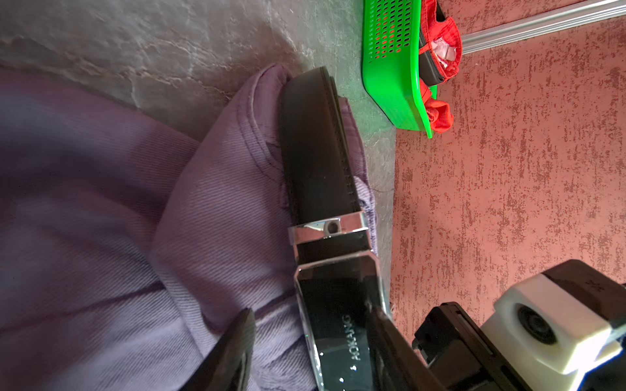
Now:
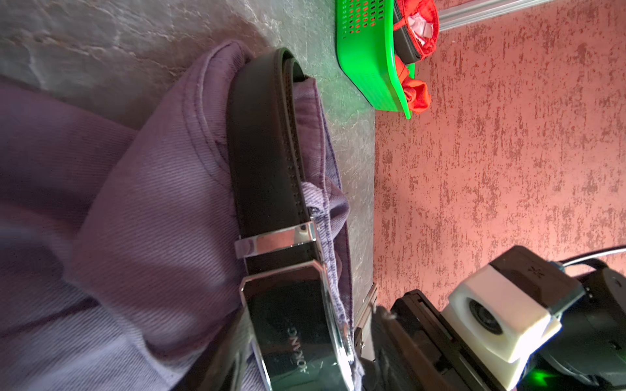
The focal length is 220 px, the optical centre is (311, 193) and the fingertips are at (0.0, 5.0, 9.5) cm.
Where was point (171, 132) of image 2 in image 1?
[228, 135]
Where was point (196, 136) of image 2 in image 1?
[249, 138]
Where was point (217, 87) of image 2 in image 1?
[266, 98]
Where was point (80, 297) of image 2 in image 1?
[150, 281]
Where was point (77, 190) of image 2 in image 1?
[154, 189]
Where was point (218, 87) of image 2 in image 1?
[266, 98]
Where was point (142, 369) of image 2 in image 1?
[191, 353]
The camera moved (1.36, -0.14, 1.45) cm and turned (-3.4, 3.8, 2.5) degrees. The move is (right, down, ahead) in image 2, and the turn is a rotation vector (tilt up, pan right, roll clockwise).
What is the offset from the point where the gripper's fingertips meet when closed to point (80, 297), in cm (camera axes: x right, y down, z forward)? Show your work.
In image 1: (150, 281)
Lens distortion: small
Without the rotation = (150, 281) rotated by (3.4, -3.8, -2.5) degrees = (135, 278)
Disparity in x = 135 − 80 = 55 px
Pixels from centre = 135 − 311 = -176 px
Depth = (focal length × move right − pixels from centre × move ahead) ÷ disparity = (220 × 1.36 − (-176) × 1.45) ÷ 55 = (299.2 − (-255.2)) ÷ 55 = 554.4 ÷ 55 = 10.1 cm
Right of the camera ≈ -10.7 cm
Down from the camera ≈ 4.5 cm
Offset = (right, down, depth) − fingertips = (-10.7, 4.5, 10.1) − (0.0, 5.0, 9.5) = (-10.7, -0.5, 0.6) cm
Is that point where the fingertips would close? no
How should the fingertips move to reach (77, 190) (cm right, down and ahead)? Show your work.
In image 1: (154, 189)
Lens distortion: small
Without the rotation = (154, 189) rotated by (3.4, -3.8, -2.5) degrees = (130, 183)
Disparity in x = 130 − 77 = 53 px
Pixels from centre = 130 − 311 = -181 px
Depth = (focal length × move right − pixels from centre × move ahead) ÷ disparity = (220 × 1.36 − (-181) × 1.45) ÷ 53 = (299.2 − (-262.45)) ÷ 53 = 561.65 ÷ 53 = 10.6 cm
Right of the camera = (x − centre x) × depth ÷ focal length = (77 − 311) × 10.6 ÷ 220 = -11.3 cm
Down from the camera = (y − centre y) × depth ÷ focal length = (190 − 193) × 10.6 ÷ 220 = -0.1 cm
Offset = (right, down, depth) − fingertips = (-11.3, -0.1, 10.6) − (0.0, 5.0, 9.5) = (-11.3, -5.1, 1.1) cm
Is that point where the fingertips would close? no
